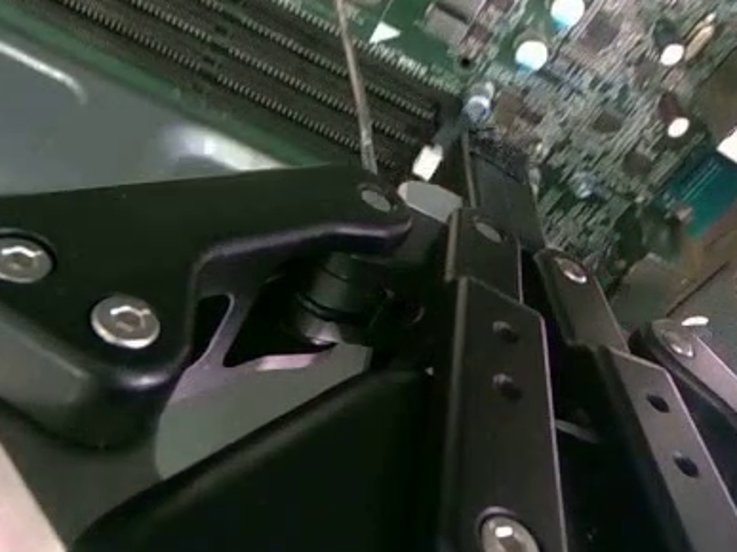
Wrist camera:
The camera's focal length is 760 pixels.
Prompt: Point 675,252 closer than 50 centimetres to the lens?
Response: Yep.

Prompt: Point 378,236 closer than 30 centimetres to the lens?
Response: Yep.

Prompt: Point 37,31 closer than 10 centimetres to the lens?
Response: Nope.

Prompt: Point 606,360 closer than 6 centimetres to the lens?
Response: Nope.

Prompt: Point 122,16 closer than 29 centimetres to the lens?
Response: Yep.

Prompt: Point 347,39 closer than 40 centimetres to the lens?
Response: Yep.

